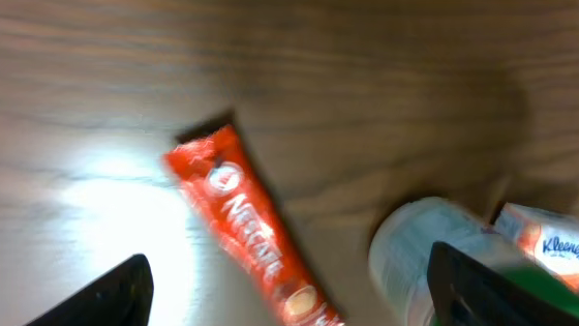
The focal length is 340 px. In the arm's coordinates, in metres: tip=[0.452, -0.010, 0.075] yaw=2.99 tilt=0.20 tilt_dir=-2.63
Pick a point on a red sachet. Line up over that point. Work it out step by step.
Red sachet: at (253, 232)
Where the gripper would land: (258, 177)
Gap right in the image ≈ -0.003 m
Gap up in the image ≈ -0.027 m
Image right, in the arm's axes = (cos(yaw), sin(yaw)) = (cos(2.99), sin(2.99)) = (-0.989, 0.151)
Image up, in the arm's axes = (-sin(yaw), cos(yaw)) = (-0.151, -0.989)
Move = gap right × image right + gap up × image up = -0.003 × (-0.989, 0.151) + (-0.027) × (-0.151, -0.989) = (0.007, 0.026) m
Target = tip + move = (0.452, -0.010) + (0.007, 0.026) = (0.459, 0.016) m
Length of the move = √(0.007² + 0.026²) = 0.027 m
Lined up before the move (within 0.02 m)? 0.027 ≥ 0.02, so no
